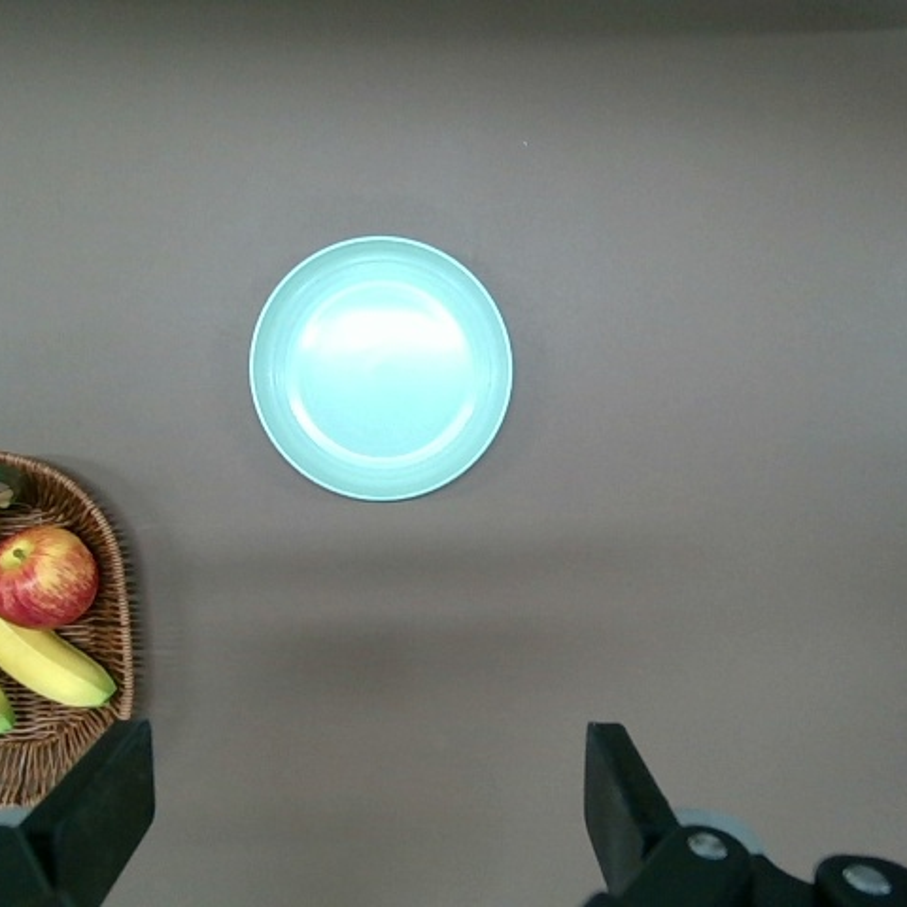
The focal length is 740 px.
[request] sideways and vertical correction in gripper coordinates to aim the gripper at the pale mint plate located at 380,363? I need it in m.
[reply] Left by 0.019 m, up by 0.102 m.
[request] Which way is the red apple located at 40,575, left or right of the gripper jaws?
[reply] Left.
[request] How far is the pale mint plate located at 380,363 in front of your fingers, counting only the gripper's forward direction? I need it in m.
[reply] 0.417 m.
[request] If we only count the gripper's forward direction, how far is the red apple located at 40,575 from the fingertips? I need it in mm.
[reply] 349 mm.
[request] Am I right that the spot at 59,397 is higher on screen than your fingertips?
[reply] Yes.
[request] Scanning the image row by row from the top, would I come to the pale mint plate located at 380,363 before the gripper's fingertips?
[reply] Yes.
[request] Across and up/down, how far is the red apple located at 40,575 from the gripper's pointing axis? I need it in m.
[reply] Left by 0.258 m, down by 0.049 m.
